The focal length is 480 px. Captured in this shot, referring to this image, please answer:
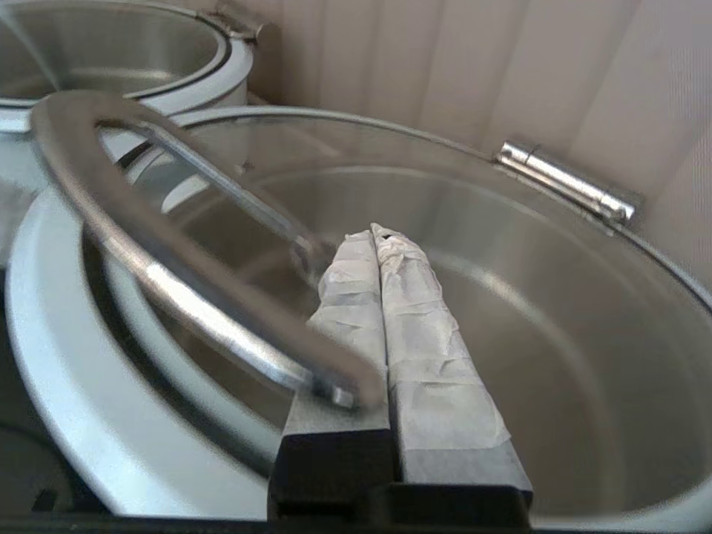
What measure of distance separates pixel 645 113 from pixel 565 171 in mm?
63

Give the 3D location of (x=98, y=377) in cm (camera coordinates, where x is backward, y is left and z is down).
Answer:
(-12.7, 7.0, 3.0)

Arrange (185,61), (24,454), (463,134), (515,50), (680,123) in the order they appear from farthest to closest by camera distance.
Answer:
(185,61), (463,134), (515,50), (680,123), (24,454)

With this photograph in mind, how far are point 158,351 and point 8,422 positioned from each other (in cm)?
22.8

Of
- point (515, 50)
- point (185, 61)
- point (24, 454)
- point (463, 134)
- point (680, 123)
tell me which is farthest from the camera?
point (185, 61)

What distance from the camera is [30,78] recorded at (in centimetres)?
52.5

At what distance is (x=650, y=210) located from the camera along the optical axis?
1.200 ft

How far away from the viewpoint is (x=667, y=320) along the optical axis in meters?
0.26

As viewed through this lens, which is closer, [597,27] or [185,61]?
[597,27]

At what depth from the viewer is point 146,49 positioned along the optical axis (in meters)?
0.55

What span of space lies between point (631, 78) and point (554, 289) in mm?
158

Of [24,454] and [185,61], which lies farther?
[185,61]

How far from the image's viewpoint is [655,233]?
0.37 metres

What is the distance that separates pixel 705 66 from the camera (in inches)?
12.15

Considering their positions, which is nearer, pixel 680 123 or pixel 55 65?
pixel 680 123

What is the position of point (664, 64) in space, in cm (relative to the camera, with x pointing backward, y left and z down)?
(-32.3, -20.5, -13.5)

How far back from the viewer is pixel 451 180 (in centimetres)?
35.8

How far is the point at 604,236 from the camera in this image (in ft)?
1.08

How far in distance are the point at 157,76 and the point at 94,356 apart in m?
0.52

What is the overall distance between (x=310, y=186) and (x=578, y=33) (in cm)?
22.6

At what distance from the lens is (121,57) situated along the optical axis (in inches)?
21.85

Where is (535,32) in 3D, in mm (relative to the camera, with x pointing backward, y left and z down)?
(-371, -138, -181)

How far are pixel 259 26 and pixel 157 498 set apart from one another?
0.52m
